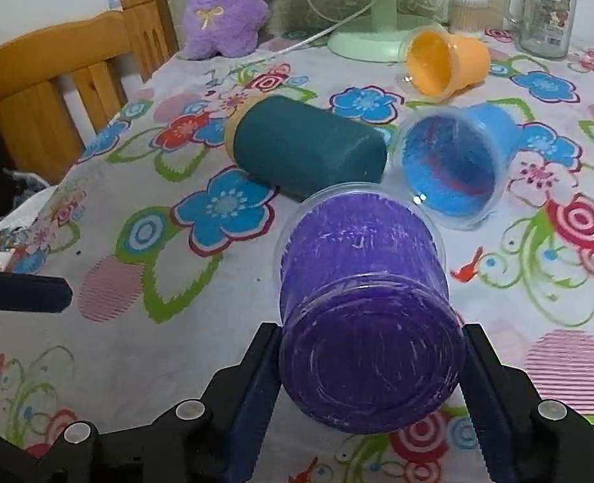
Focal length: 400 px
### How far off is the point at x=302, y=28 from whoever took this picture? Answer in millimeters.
597 mm.

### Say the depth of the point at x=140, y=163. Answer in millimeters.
366 mm.

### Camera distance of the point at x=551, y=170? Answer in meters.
0.268 m.

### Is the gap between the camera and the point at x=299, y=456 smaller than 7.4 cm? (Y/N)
N.

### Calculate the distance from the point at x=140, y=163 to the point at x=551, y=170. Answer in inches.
14.7 in.

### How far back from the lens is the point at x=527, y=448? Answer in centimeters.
6.0 cm.

